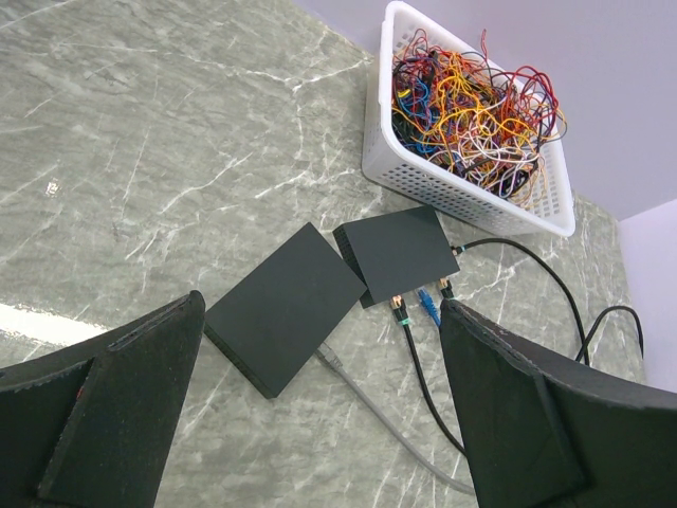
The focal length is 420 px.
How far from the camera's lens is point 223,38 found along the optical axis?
0.512 meters

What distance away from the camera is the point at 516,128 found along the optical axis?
1.891ft

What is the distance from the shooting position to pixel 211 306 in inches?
15.47

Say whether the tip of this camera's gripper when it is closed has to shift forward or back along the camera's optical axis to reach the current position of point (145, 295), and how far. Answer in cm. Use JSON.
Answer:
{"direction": "forward", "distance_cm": 21.7}

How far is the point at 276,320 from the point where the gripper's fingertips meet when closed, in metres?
0.255

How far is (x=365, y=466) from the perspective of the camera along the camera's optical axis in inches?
16.51

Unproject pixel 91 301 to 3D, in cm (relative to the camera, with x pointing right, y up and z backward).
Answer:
(-20.5, -3.7, -34.3)

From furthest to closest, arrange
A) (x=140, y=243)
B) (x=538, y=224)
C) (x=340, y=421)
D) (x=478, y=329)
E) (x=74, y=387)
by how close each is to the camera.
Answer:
(x=538, y=224) → (x=340, y=421) → (x=140, y=243) → (x=478, y=329) → (x=74, y=387)

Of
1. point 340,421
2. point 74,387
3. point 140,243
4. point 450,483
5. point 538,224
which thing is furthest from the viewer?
point 538,224

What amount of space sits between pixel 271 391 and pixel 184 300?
25.7 centimetres

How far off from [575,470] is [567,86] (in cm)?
75.1

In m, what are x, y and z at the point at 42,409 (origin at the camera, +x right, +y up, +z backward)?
(-0.050, -0.026, -0.069)

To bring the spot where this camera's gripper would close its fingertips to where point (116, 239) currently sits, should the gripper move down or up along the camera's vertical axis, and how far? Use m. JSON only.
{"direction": "up", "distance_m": 0.033}

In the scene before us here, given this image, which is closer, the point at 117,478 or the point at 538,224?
the point at 117,478

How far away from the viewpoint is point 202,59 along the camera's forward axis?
0.484 metres

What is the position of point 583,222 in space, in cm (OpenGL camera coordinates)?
(50.5, 7.0, -84.2)

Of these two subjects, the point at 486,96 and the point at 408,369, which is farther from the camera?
the point at 486,96

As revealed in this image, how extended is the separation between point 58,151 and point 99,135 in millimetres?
40

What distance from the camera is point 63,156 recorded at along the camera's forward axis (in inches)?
14.56

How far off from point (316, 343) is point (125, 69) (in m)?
0.347

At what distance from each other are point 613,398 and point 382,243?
1.431ft

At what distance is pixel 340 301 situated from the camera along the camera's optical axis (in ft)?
1.442

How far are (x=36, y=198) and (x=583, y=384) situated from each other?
0.412 meters

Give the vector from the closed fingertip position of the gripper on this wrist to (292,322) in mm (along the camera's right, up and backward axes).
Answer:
(-37, -46, -253)

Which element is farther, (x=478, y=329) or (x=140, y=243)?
(x=140, y=243)

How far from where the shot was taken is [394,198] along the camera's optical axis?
0.573 metres

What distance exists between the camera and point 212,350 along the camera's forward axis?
1.247 ft
